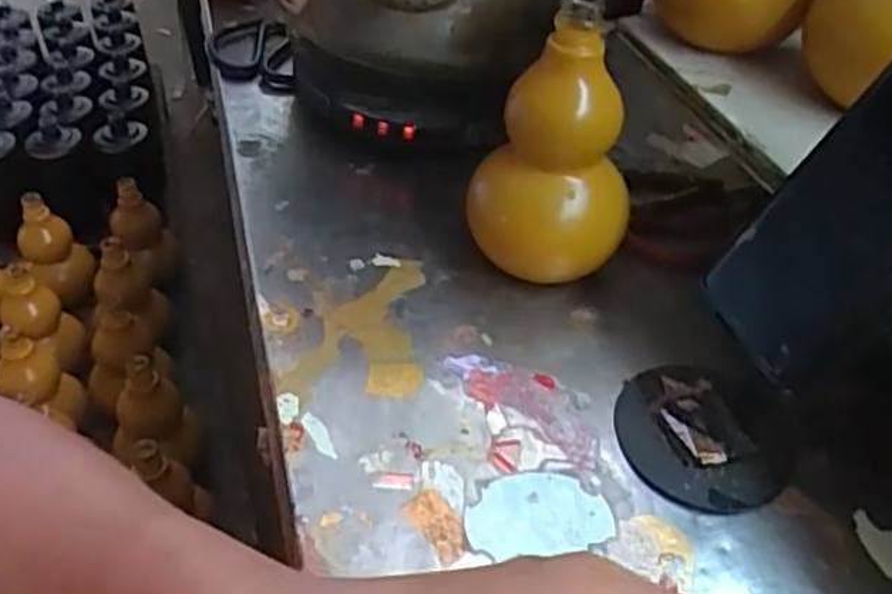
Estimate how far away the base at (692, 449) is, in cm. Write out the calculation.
Edge pixels: (615, 435), (792, 435)
Actual size ≈ 9.5 cm
Size in pixels = 792 − 615 = 177 px
Focal length ≈ 840 px
Distance from the camera = focal length × actual size / size in pixels = 840 × 9.5 / 177 = 45.1 cm
